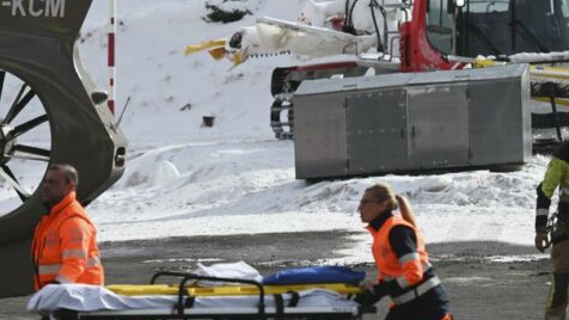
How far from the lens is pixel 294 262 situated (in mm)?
21326

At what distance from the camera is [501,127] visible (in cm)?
2837

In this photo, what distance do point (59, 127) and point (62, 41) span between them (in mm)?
665

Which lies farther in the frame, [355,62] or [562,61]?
[355,62]

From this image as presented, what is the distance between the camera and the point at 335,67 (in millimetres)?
36116

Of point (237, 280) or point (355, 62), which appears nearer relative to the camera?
point (237, 280)

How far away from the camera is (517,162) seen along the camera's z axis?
93.8 ft

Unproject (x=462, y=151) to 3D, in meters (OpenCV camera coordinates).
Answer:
(2.72, -0.14, 28.64)

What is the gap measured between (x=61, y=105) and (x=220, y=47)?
2400cm

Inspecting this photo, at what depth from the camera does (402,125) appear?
94.6ft

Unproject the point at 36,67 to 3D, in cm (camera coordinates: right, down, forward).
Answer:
(-180, -67, 1358)

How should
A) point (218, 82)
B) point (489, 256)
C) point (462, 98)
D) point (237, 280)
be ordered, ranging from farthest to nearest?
point (218, 82) → point (462, 98) → point (489, 256) → point (237, 280)

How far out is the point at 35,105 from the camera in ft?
171

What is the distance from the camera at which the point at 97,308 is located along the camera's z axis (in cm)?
1018

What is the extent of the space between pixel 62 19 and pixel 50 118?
0.75 metres

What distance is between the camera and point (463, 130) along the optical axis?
28.6m

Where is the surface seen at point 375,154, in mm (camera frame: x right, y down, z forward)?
(1416, -83, 28958)

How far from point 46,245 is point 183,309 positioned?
107 cm

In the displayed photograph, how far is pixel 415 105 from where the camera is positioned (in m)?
28.7

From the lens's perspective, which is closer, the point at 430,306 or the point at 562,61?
the point at 430,306

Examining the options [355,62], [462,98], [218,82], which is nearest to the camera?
[462,98]

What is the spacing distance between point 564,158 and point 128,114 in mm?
38934

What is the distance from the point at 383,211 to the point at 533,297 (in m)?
7.48
